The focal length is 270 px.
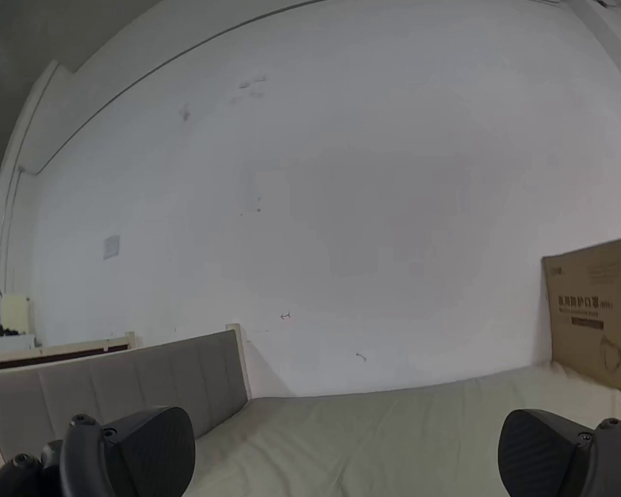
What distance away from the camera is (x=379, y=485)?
1.399 feet

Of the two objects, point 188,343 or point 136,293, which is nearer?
point 188,343

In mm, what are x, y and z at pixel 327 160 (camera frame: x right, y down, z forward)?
(77, -448, 1346)

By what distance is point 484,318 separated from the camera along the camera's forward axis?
100.9cm

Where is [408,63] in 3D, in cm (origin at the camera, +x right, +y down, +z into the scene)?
(52.3, -110.8, 130.9)

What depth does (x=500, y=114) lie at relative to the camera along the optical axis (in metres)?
1.11

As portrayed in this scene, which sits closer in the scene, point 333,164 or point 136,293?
point 333,164

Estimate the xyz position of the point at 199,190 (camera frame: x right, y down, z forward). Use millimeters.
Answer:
(-671, -356, 1567)

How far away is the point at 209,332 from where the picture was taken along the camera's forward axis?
139.6 centimetres

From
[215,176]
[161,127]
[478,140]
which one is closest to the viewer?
[478,140]

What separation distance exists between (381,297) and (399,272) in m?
0.14

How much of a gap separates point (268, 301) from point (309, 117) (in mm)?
1014

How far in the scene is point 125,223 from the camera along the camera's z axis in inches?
69.47

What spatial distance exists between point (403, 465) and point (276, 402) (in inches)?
30.69

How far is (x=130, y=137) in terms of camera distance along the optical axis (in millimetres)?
1960

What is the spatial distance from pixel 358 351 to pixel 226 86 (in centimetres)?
188.2

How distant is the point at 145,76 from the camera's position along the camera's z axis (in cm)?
214.3

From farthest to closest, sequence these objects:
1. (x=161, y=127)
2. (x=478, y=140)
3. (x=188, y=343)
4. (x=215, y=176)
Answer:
1. (x=161, y=127)
2. (x=215, y=176)
3. (x=478, y=140)
4. (x=188, y=343)

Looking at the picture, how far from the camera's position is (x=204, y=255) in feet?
4.85

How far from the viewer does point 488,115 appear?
3.701 ft

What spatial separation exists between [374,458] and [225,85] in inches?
86.11

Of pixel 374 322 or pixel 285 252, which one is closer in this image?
pixel 374 322

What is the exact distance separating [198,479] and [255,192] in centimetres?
128.7
